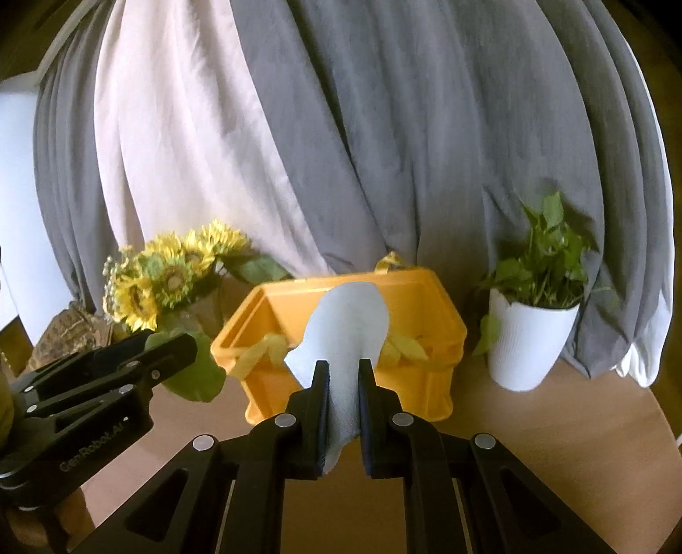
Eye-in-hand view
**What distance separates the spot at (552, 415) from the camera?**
25.2 centimetres.

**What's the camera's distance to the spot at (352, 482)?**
24.0 centimetres.

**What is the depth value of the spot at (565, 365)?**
32.5 centimetres.

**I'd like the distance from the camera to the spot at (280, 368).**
26.6 centimetres.

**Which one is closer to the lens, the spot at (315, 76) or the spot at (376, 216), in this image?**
The spot at (315, 76).

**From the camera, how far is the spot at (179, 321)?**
36.2 centimetres.

